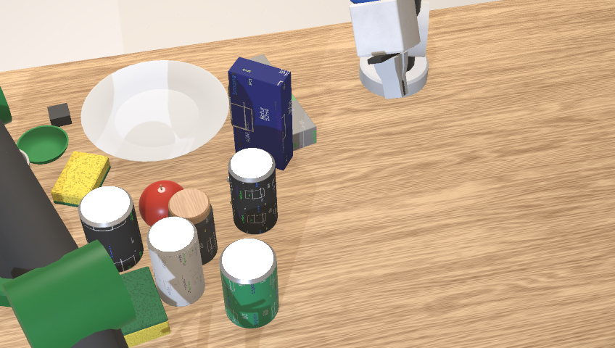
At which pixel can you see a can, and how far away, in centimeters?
(112,225), 119.5 centimeters

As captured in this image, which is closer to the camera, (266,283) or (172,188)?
(266,283)

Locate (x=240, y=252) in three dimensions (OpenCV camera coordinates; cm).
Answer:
(-8.7, 10.2, 115.8)

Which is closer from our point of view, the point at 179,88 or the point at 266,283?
the point at 266,283

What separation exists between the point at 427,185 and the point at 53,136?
0.603 m

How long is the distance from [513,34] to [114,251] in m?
0.835

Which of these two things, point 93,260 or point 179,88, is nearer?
point 93,260

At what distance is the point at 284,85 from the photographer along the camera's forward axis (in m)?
1.290

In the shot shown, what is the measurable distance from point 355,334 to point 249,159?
28.2 cm

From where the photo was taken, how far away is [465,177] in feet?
4.572

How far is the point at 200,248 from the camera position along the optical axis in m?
1.246

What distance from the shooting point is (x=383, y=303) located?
1.236 meters

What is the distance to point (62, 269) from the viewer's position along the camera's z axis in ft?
2.793

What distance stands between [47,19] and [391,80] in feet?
6.565

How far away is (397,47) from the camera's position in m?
0.997

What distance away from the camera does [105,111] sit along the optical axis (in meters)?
1.485

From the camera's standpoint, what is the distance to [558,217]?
1.337 m

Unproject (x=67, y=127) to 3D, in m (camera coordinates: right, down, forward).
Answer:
(-0.395, -0.077, 1.474)
